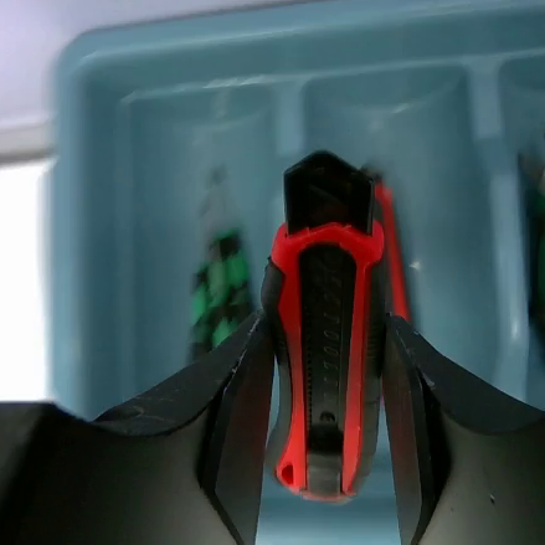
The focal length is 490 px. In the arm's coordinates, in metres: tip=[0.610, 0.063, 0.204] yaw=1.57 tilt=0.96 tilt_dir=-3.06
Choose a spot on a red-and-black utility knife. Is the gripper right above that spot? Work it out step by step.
Red-and-black utility knife: at (327, 369)
Spot straight below the gripper: (327, 323)
Offset right in the picture ≈ 0.002 m
Offset up in the picture ≈ -0.012 m
Picture right, in the arm's axes = (cos(yaw), sin(yaw)) = (cos(1.57), sin(1.57)) = (0.001, 1.000)
Picture up, in the arm's axes = (-sin(yaw), cos(yaw)) = (-1.000, 0.001)
Move = offset right * picture right + offset up * picture up = 0.002 * (0.001, 1.000) + (-0.012) * (-1.000, 0.001) = (0.012, 0.002) m
Goal = tip + move = (0.610, 0.063) + (0.012, 0.002) = (0.622, 0.065) m
Length of the move = sqrt(0.012^2 + 0.002^2) = 0.012 m
Lined up (within 0.02 m)? 0.012 < 0.02, so yes
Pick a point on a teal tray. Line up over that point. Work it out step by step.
Teal tray: at (90, 220)
Spot straight below the gripper: (327, 323)
Offset right in the picture ≈ -0.155 m
Offset up in the picture ≈ 0.055 m
Picture right, in the arm's axes = (cos(yaw), sin(yaw)) = (cos(1.57), sin(1.57)) = (0.001, 1.000)
Picture up, in the arm's axes = (-sin(yaw), cos(yaw)) = (-1.000, 0.001)
Move = offset right * picture right + offset up * picture up = -0.155 * (0.001, 1.000) + 0.055 * (-1.000, 0.001) = (-0.055, -0.155) m
Goal = tip + move = (0.610, 0.063) + (-0.055, -0.155) = (0.555, -0.092) m
Length of the move = sqrt((-0.055)^2 + (-0.155)^2) = 0.164 m
Lined up before moving (within 0.02 m)? 0.164 >= 0.02, so no
